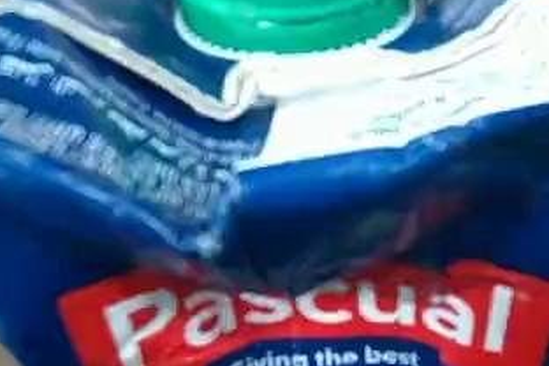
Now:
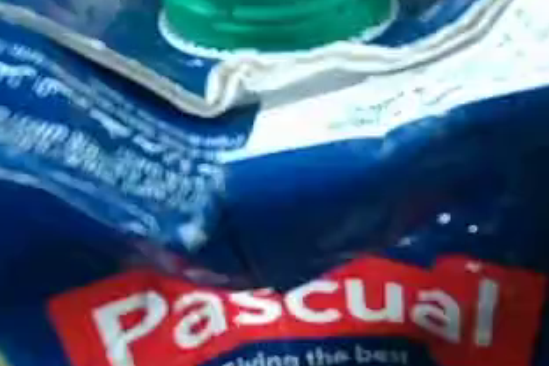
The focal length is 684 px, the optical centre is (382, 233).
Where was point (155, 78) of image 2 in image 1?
moved
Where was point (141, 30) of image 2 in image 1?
moved
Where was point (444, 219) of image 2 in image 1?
moved
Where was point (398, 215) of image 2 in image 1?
moved
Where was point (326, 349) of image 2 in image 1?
moved
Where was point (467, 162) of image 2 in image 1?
moved
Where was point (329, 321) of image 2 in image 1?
moved
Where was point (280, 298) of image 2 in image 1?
moved
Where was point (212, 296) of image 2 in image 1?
moved
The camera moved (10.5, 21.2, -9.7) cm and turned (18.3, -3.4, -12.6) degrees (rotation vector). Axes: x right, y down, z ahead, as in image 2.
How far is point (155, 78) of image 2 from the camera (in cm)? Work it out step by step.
In image 1: it moved, so can't triangulate
Depth ≈ 6.9 cm
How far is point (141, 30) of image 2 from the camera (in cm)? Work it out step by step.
In image 1: it moved, so can't triangulate
Depth ≈ 7.8 cm
